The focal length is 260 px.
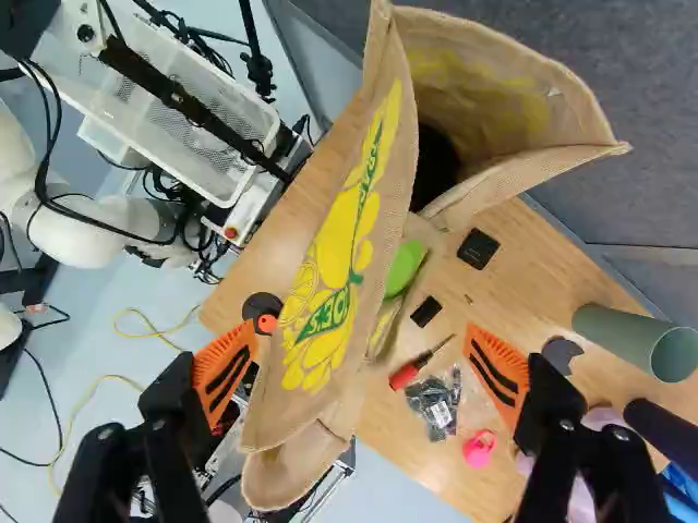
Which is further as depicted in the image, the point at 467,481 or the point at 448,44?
the point at 467,481

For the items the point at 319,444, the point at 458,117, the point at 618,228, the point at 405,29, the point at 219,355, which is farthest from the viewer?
the point at 618,228

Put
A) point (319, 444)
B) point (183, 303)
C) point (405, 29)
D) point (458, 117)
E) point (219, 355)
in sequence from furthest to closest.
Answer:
point (183, 303)
point (458, 117)
point (319, 444)
point (405, 29)
point (219, 355)

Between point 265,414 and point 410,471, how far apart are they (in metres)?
0.486

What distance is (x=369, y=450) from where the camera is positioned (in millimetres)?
1323

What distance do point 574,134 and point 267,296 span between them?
51.7 centimetres

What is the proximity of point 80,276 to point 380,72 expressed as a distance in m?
1.730

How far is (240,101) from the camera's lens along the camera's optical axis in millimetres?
527

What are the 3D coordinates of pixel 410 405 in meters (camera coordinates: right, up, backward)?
(0.112, -0.285, -0.555)

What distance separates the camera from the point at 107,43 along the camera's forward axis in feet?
0.564

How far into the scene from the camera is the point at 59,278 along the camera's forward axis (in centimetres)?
126.9

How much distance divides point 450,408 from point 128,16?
100.7cm

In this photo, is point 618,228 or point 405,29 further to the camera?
point 618,228

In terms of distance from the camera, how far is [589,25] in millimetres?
223

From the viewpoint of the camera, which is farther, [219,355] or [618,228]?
[618,228]

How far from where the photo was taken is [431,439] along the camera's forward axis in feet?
1.839

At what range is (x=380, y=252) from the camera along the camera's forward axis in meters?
0.234

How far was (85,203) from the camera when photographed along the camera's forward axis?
45.6cm

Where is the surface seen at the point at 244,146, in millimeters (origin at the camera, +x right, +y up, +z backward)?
(-168, 187, -391)

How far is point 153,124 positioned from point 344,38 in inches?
18.04

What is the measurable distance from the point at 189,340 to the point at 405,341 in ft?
3.927

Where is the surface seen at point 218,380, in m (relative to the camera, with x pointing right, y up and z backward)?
(-0.055, -0.043, -0.104)

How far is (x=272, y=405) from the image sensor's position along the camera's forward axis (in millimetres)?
288
